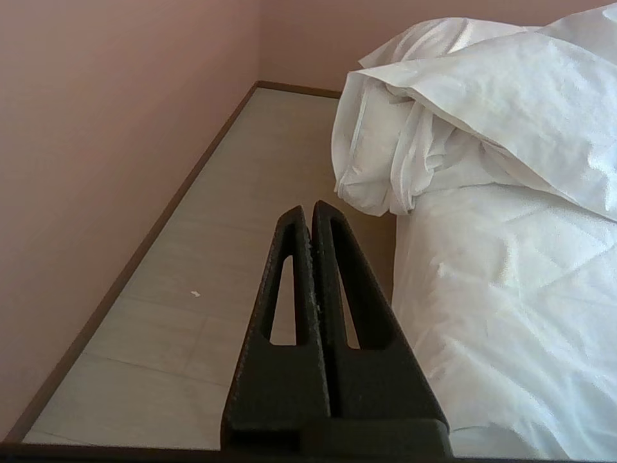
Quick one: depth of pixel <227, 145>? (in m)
1.868 metres
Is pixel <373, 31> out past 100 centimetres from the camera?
yep
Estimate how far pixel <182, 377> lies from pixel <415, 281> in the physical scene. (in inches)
25.3 inches
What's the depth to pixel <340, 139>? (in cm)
75.8 centimetres
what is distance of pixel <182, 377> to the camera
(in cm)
97.7 centimetres
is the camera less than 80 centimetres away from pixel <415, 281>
yep
